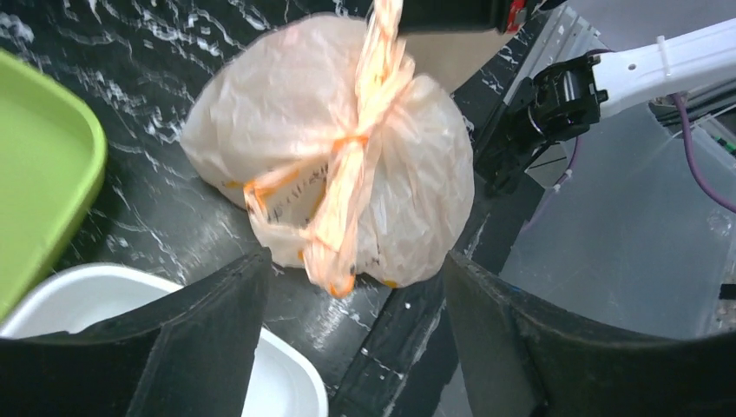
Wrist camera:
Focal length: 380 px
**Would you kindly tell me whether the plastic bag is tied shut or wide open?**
The plastic bag appears to be tied shut.

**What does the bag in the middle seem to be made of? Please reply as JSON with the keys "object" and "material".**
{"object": "bag", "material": "thin translucent plastic"}

**The spot at pixel column 267, row 380 is less than 9 inches from camera, true? True or false?**
False

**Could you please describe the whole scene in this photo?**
A translucent whitish plastic bag with a twisted, orange-tinted top sits on a dark, marble-patterned surface, with two dark gripper fingers in the foreground. A green container and a white one are on the left. On the right, part of a white and black robot arm is visible with a purple cable.

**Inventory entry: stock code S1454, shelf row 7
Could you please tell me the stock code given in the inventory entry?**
The stock code is S1454.

